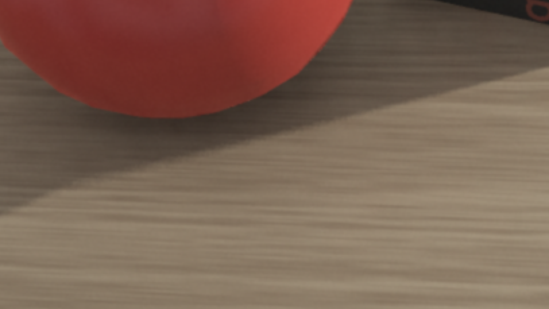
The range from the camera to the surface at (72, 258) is 10.7 inches.
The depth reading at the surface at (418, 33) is 12.1 inches.
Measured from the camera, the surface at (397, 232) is 10.7 inches away.
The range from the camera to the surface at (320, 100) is 11.6 inches.
